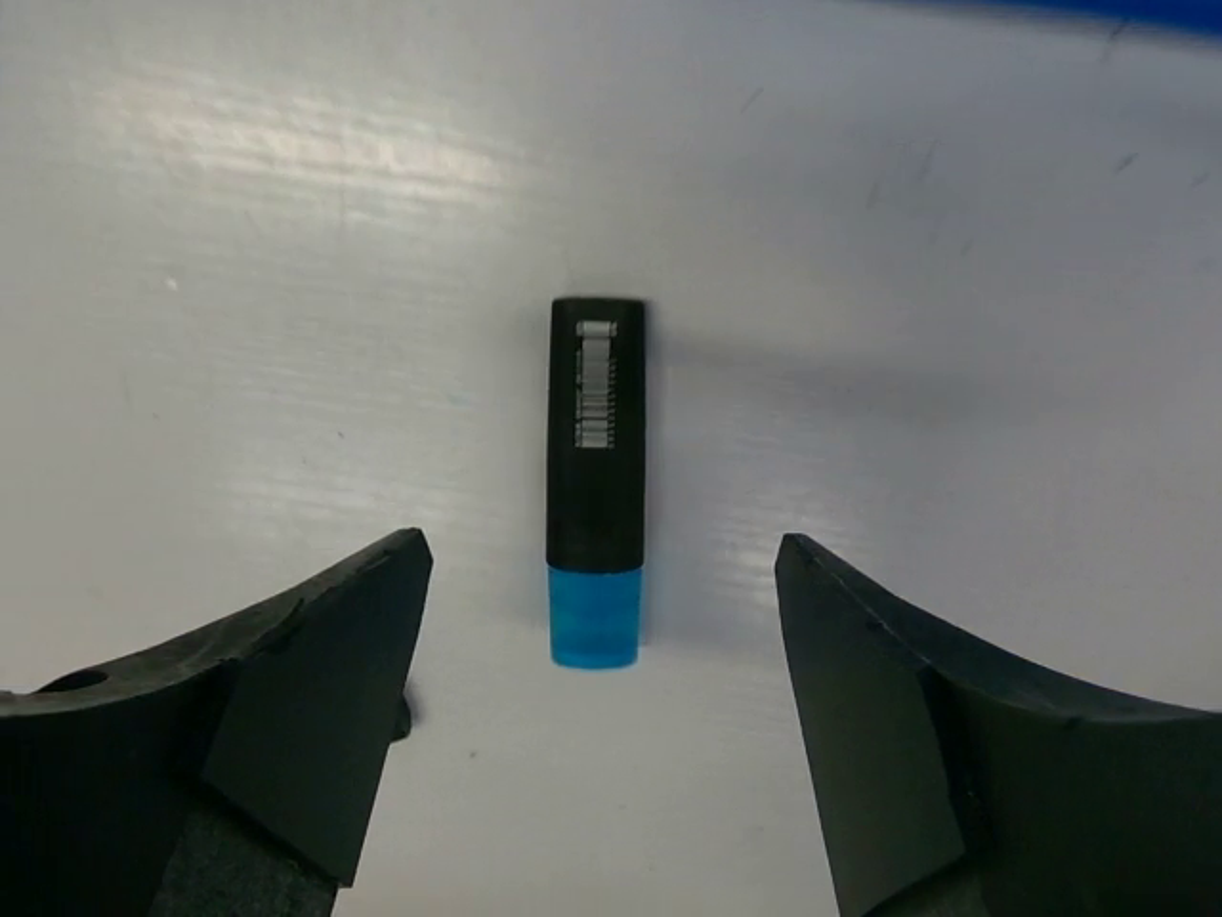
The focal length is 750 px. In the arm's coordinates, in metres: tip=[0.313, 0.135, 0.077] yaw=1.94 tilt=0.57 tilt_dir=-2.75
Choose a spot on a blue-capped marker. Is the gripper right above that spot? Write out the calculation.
Blue-capped marker: pixel (596, 386)
Going straight down, the gripper lands at: (608, 468)
Error right in the image ≈ -0.003 m
Error up in the image ≈ 0.022 m
Image right, in the arm's axes = (cos(yaw), sin(yaw)) = (cos(1.94), sin(1.94)) = (-0.361, 0.933)
Image up, in the arm's axes = (-sin(yaw), cos(yaw)) = (-0.933, -0.361)
Move = error right · image right + error up · image up = -0.003 · (-0.361, 0.933) + 0.022 · (-0.933, -0.361) = (-0.019, -0.011) m
New position = tip + move = (0.313, 0.135) + (-0.019, -0.011) = (0.294, 0.124) m
Distance to move = √((-0.019)² + (-0.011)²) = 0.022 m
Lined up (within 0.02 m)? 0.022 ≥ 0.02, so no
